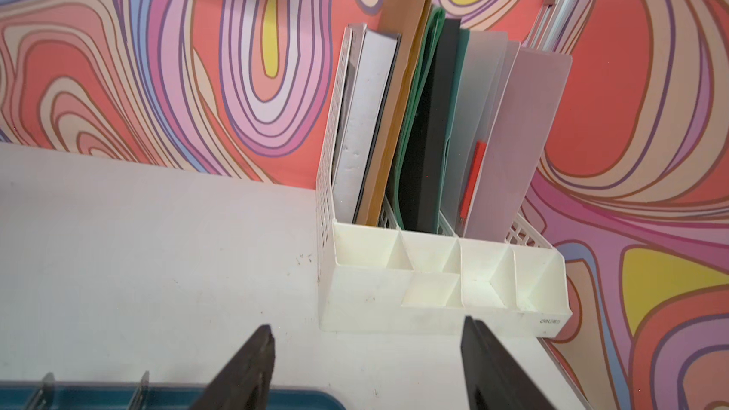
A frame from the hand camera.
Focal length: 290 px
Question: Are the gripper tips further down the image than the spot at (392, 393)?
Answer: no

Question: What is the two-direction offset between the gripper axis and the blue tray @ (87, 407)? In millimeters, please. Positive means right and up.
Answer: (-206, -148)

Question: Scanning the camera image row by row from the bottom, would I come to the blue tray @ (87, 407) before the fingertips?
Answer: yes

